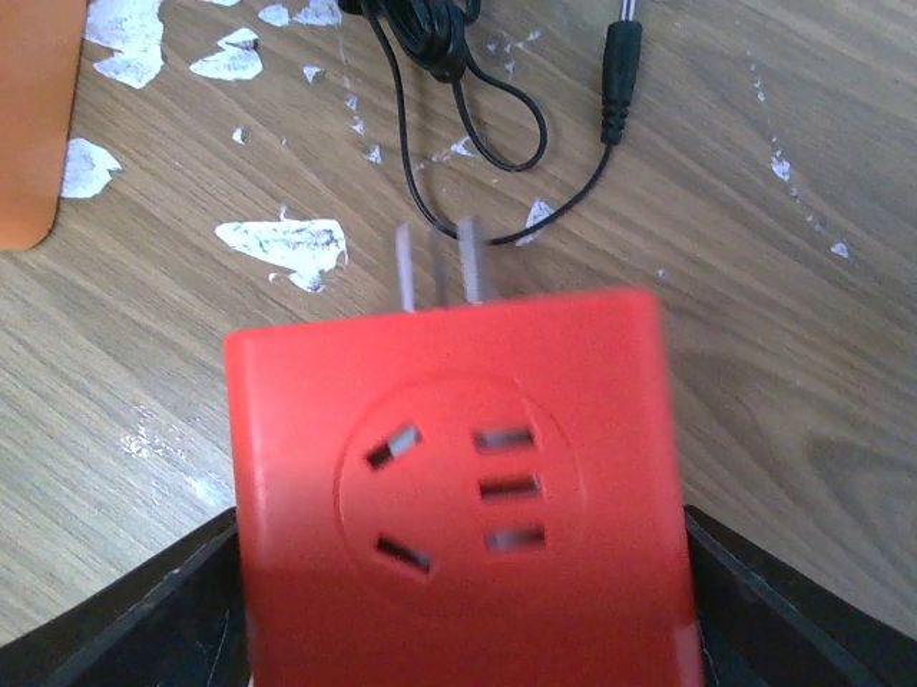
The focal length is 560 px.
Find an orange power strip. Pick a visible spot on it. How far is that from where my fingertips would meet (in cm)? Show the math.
Where the fingertips would meet: pixel (463, 538), depth ~ 9.6 cm
Orange power strip: pixel (460, 494), depth ~ 7.1 cm
Forward = object depth - fingertip depth = 7.1 - 9.6 = -2.5 cm
Right of the fingertips ~ -0.1 cm
Down from the fingertips ~ -1.4 cm
Total distance = sqrt(forward**2 + right**2 + down**2) = sqrt((-2.5)**2 + (-0.1)**2 + (-1.4)**2) = 2.9 cm
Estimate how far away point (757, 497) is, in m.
0.13
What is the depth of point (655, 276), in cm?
13.3
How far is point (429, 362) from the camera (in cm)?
7.2
